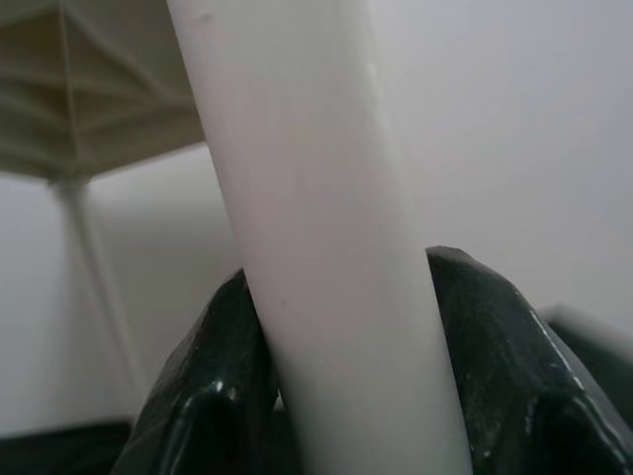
line length the spot at (457, 373) to the spot at (489, 284) (cm): 1.6
the spot at (266, 125) distance from lens (cm): 6.3
camera depth of the spot at (472, 314) (cm): 6.6
the spot at (401, 252) z-depth (cm): 6.7
measured depth of the spot at (291, 340) (cm): 6.7
depth of the spot at (383, 166) (cm): 6.7
